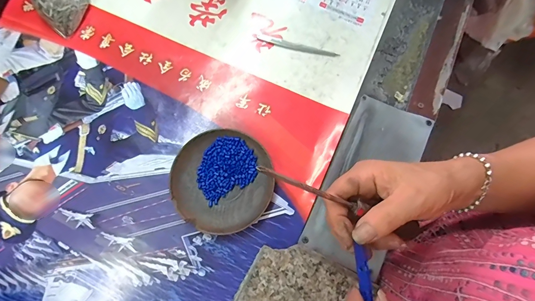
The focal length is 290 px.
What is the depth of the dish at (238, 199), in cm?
33.5
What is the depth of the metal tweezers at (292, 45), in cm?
37.5
